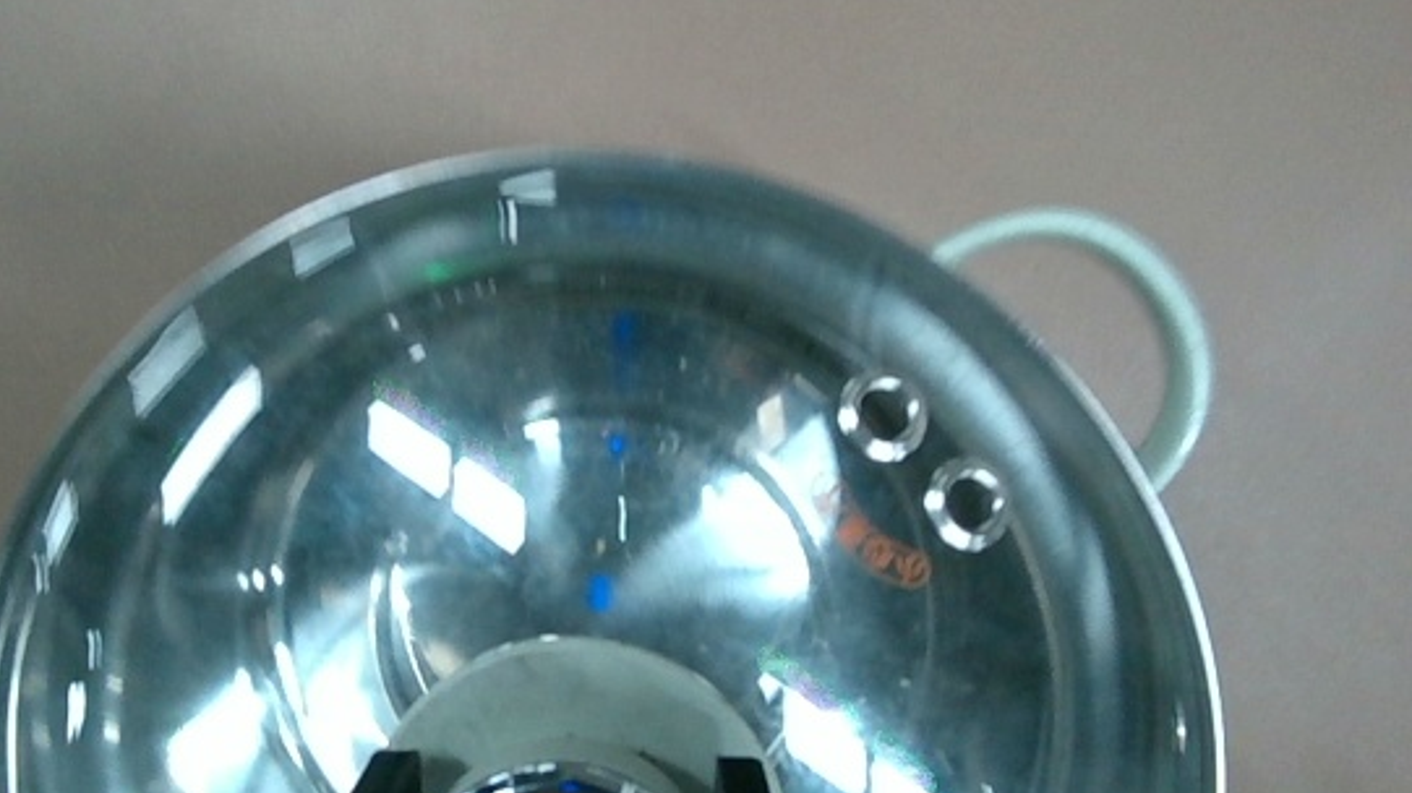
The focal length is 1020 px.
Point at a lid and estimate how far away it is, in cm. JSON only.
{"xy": [664, 410], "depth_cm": 28.4}
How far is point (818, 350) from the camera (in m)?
0.214
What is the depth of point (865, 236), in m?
0.198
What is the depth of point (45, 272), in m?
0.318
